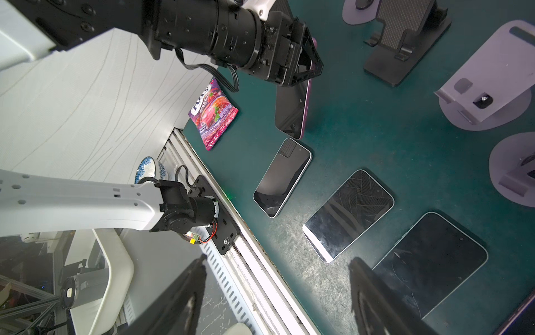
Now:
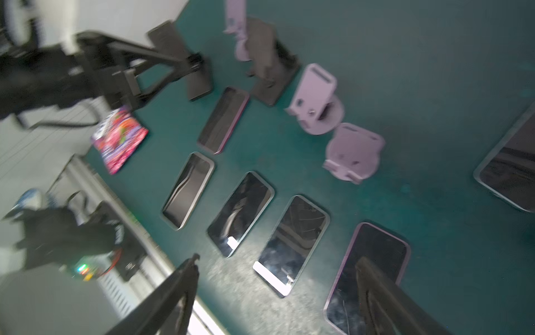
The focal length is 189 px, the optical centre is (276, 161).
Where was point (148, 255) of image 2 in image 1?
[241, 235]
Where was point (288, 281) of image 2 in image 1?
hidden
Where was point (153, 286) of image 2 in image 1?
[247, 266]
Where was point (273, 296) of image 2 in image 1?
hidden
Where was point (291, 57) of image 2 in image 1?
[436, 13]
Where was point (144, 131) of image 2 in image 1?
[234, 110]
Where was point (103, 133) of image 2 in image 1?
[199, 110]
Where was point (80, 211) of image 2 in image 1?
[185, 182]
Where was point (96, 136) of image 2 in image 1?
[193, 112]
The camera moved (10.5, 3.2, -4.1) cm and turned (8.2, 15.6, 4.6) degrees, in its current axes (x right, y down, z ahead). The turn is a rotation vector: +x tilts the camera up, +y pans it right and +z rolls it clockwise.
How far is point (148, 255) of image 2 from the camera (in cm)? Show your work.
In image 1: (241, 235)
Lens distortion: small, but non-square pixels can throw off triangulation
Estimated depth ≈ 39.5 cm
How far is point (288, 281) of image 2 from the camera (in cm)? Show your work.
In image 1: hidden, so can't triangulate
Estimated depth ≈ 30.5 cm
